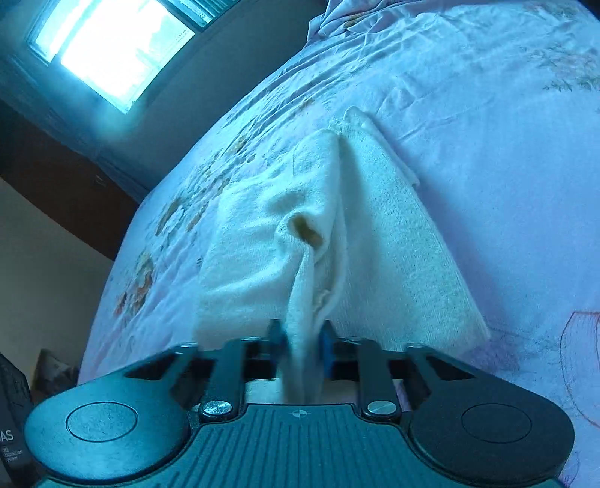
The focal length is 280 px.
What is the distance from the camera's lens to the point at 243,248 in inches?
8.18

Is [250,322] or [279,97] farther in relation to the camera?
[279,97]

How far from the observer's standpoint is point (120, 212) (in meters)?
1.992

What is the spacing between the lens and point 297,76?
0.596 m

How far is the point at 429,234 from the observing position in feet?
0.471

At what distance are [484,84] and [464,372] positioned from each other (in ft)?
0.887

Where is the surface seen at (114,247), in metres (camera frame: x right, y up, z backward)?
(-1.773, 0.111, -2.267)

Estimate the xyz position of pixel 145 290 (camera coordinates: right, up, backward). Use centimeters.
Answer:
(-30.4, -6.1, -49.2)

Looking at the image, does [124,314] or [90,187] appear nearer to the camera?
[124,314]

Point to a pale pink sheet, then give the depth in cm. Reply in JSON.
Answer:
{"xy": [469, 94], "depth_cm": 19.5}

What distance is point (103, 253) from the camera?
230.9cm

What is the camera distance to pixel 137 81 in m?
1.472

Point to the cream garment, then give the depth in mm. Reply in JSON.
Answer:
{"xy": [338, 240], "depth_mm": 165}

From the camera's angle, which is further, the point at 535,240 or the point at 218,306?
the point at 218,306

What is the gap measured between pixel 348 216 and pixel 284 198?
58 millimetres

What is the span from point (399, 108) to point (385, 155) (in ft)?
0.330

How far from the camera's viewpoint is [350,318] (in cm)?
14.5

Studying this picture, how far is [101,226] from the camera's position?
207.6 centimetres

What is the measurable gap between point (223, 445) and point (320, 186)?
0.176m
